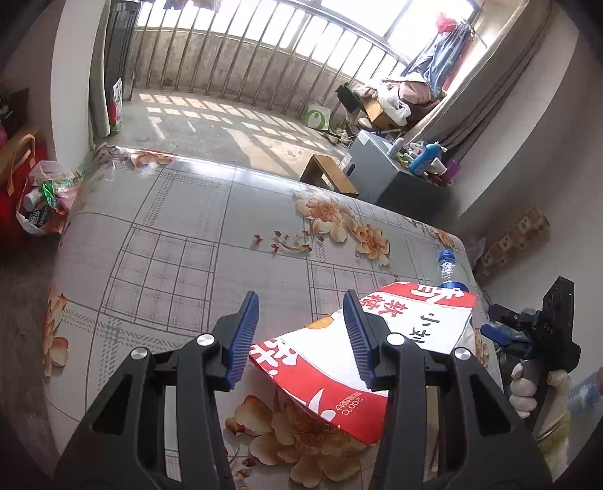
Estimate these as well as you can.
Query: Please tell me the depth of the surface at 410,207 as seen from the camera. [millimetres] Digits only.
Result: 1142
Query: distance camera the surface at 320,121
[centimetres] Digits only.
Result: 194.4
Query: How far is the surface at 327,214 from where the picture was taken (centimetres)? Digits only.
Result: 33.2
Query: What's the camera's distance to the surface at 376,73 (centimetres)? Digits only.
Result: 169.4
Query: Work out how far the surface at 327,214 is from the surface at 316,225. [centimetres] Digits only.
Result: 3.4
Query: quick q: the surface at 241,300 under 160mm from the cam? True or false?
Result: false
